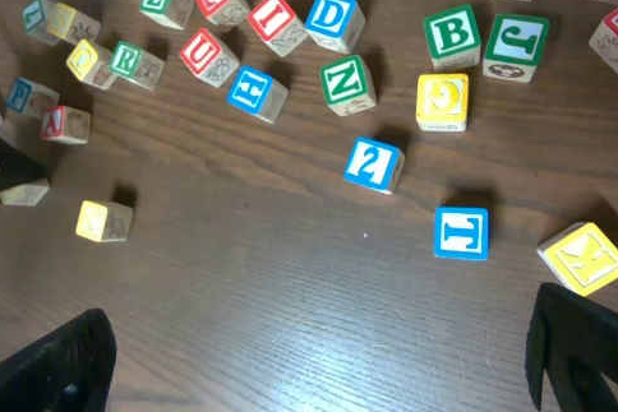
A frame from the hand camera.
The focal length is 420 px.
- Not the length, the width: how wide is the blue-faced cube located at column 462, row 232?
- That'd be about 3.1 centimetres.
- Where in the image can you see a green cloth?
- I can't answer that: there isn't a green cloth in the photo.
